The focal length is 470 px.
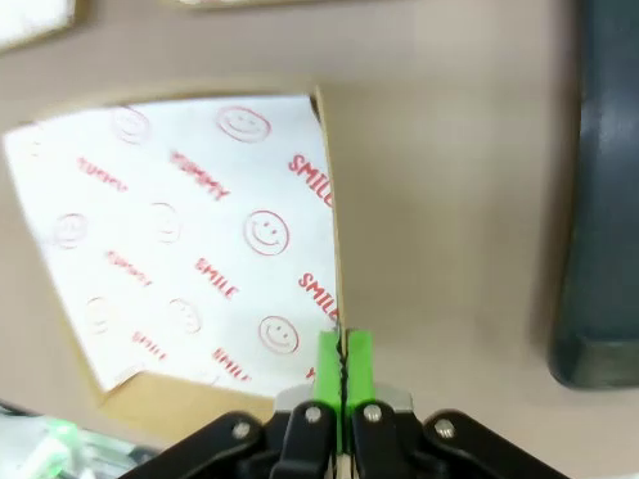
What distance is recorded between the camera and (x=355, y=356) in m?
0.130

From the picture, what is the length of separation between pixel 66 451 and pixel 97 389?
513 mm

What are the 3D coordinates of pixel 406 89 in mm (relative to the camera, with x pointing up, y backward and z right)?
(78, -229, 45)

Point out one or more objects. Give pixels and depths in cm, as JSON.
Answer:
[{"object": "empty paper-lined box", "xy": [199, 243], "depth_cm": 15.6}]

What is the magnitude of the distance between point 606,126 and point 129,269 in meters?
0.236

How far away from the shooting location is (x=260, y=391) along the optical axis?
0.584 ft

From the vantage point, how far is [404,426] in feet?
0.338

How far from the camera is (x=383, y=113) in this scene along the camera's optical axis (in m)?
0.235

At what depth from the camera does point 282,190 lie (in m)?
0.144

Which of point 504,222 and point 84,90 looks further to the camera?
point 84,90

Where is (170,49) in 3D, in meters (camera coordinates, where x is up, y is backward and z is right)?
(0.109, -0.244, -0.087)

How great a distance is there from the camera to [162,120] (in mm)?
141

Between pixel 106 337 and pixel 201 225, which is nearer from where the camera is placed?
pixel 201 225

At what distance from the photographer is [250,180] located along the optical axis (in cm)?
14.4

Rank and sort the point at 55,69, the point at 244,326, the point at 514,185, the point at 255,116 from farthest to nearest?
the point at 55,69 > the point at 514,185 > the point at 244,326 > the point at 255,116

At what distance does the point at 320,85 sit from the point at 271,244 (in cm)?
11.9

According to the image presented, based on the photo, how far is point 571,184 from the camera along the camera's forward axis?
8.90 inches
